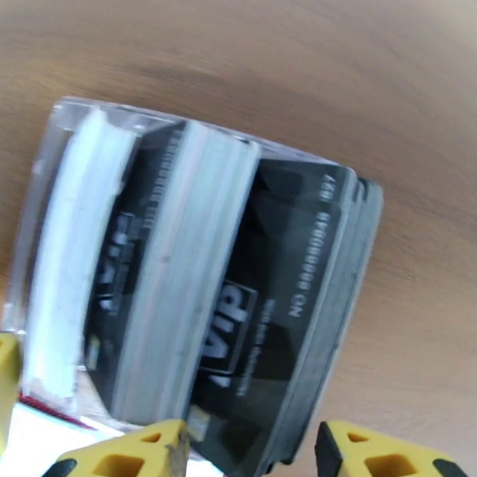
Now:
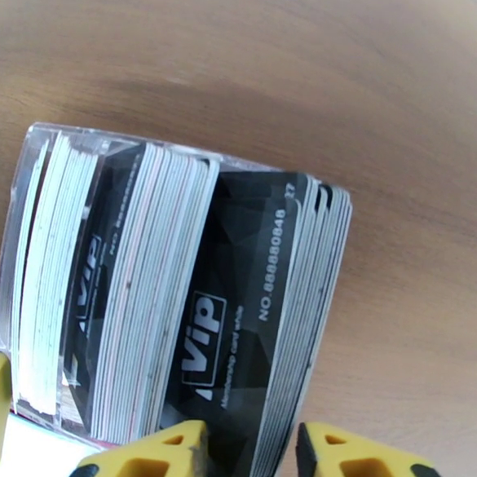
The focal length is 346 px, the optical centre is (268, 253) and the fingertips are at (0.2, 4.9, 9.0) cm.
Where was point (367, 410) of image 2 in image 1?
[378, 400]
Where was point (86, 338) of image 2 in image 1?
[111, 316]
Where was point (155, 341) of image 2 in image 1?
[187, 318]
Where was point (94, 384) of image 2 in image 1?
[119, 361]
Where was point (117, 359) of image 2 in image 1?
[147, 335]
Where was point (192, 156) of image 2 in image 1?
[233, 136]
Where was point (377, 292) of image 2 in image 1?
[391, 283]
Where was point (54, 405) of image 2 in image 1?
[70, 386]
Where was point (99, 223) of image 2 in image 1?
[128, 201]
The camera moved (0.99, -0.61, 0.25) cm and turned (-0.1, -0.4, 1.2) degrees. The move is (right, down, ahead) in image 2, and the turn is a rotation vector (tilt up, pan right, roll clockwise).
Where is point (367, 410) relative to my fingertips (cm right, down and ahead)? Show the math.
Same point in image 1: (378, 400)
Lens distortion: small
Without the rotation = (378, 400) rotated by (0.1, 0.4, -1.2) degrees = (384, 397)
Shift in x = 384 - 367 = 17 px
Pixels from centre = 384 - 268 = 116 px
Depth = (focal length * move right - pixels from centre * move ahead) / shift = (346 * 0.99 - 116 * 0.25) / 17 = (342.54 - 29) / 17 = 313.54 / 17 = 18.4 cm
Right of the camera ~ 6.0 cm
Down from the camera ~ 9.4 cm
From the fingertips = (right, down, depth) - fingertips = (6.0, 9.4, 18.4) - (0.2, 4.9, 9.0) = (5.8, 4.5, 9.4) cm
Between the fingers? no
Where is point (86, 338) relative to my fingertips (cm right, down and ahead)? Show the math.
Same point in image 1: (111, 316)
Lens distortion: too large to triangulate
Depth by eye ~ 8.4 cm
Right of the camera ~ -5.1 cm
Down from the camera ~ 2.4 cm
From the fingertips = (right, down, depth) - fingertips = (-5.1, 2.4, 8.4) - (0.2, 4.9, 9.0) = (-5.3, -2.5, -0.6) cm
Between the fingers? no
